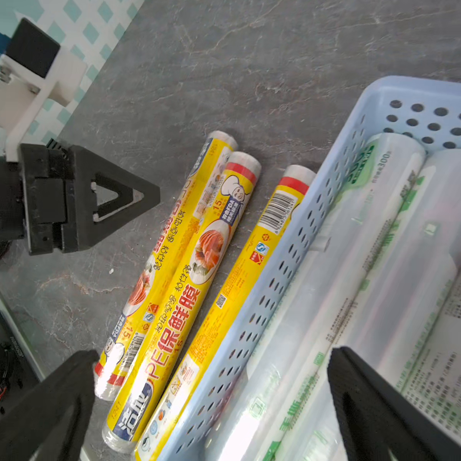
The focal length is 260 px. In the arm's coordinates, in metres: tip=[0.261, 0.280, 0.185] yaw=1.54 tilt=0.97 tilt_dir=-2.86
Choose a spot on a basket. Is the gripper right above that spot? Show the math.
Basket: at (284, 280)
Going straight down, the gripper lands at: (279, 362)
Error right in the picture: about 0.012 m
Error up in the picture: about 0.059 m
Picture right, in the arm's axes = (cos(yaw), sin(yaw)) = (cos(1.54), sin(1.54)) = (0.031, 1.000)
Picture up, in the arm's axes = (-sin(yaw), cos(yaw)) = (-1.000, 0.031)
Move = error right * picture right + error up * picture up = 0.012 * (0.031, 1.000) + 0.059 * (-1.000, 0.031) = (-0.059, 0.014) m
New position = tip + move = (0.261, 0.280) + (-0.059, 0.014) = (0.202, 0.294) m
Length of the move = sqrt((-0.059)^2 + 0.014^2) = 0.061 m
Lined up (within 0.02 m)? 0.061 >= 0.02, so no
